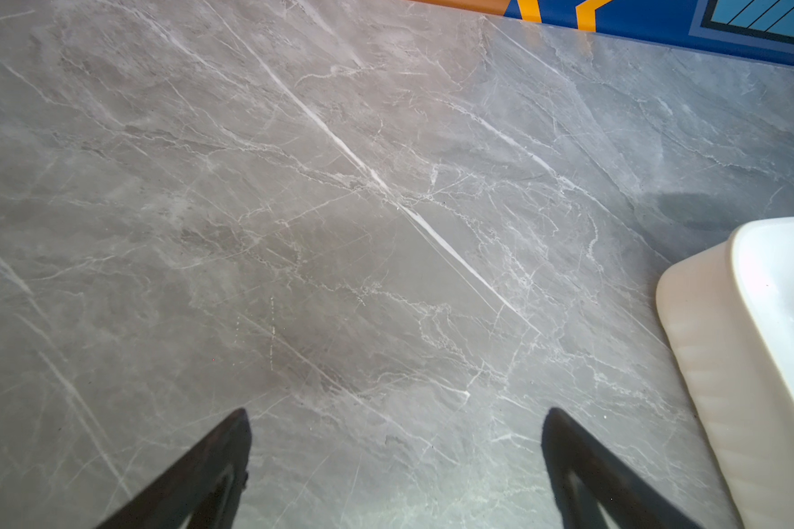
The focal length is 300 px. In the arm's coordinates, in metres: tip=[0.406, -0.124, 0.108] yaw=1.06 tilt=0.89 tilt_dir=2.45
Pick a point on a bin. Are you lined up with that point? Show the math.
Bin: pixel (724, 362)
Spot straight below the gripper: (371, 411)
Gap right in the image ≈ 0.225 m
Gap up in the image ≈ 0.024 m
Image right, in the arm's axes = (cos(yaw), sin(yaw)) = (cos(1.06), sin(1.06)) = (0.489, 0.872)
Image up, in the arm's axes = (-sin(yaw), cos(yaw)) = (-0.872, 0.489)
Move = gap right × image right + gap up × image up = 0.225 × (0.489, 0.872) + 0.024 × (-0.872, 0.489) = (0.089, 0.208) m
New position = tip + move = (0.406, -0.124) + (0.089, 0.208) = (0.495, 0.084) m
Length of the move = √(0.089² + 0.208²) = 0.226 m
Lined up (within 0.02 m)? 0.226 ≥ 0.02, so no
